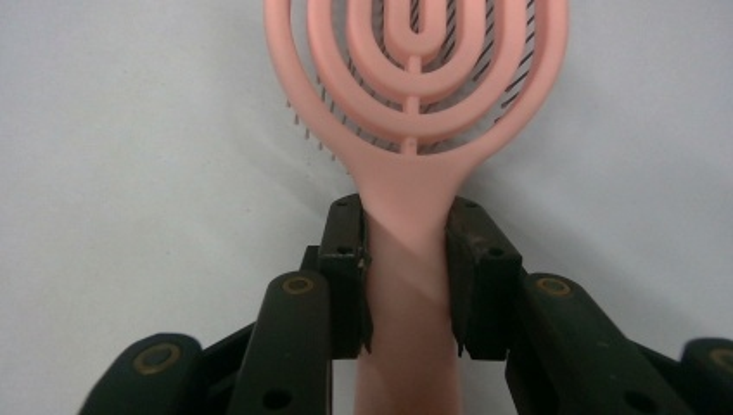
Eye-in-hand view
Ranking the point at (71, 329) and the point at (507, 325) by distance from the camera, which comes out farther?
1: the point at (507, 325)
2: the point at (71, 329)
2: the point at (71, 329)

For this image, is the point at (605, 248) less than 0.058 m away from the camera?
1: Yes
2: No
2: No

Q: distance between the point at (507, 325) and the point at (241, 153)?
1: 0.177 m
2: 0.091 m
2: 0.091 m

